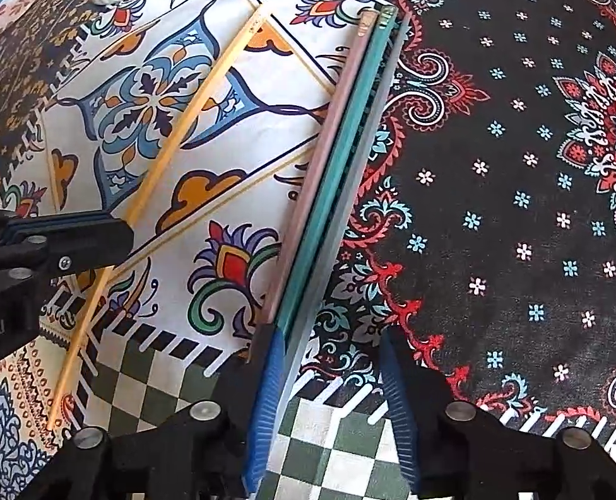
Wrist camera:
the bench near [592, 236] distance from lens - 12.1 cm
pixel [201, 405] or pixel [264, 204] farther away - pixel [264, 204]
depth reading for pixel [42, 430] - 14.0 cm
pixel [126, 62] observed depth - 19.1 cm
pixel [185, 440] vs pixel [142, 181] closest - pixel [185, 440]
